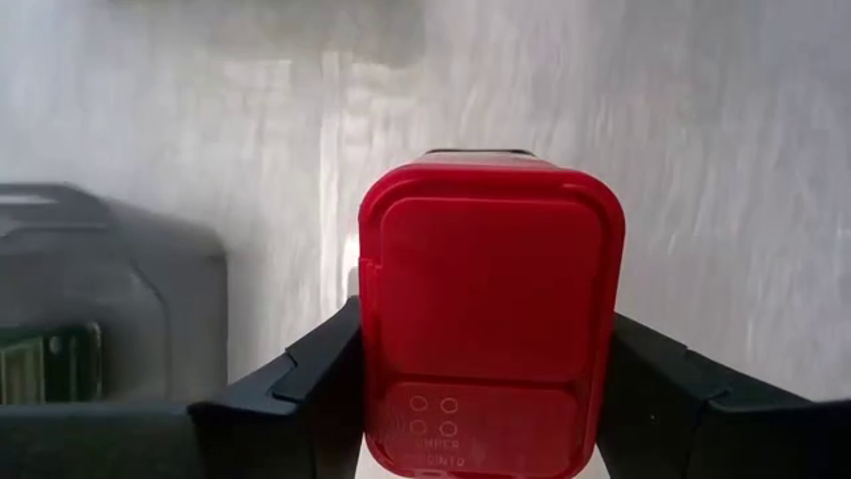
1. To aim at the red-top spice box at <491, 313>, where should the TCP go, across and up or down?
right by 0.001 m / up by 0.017 m
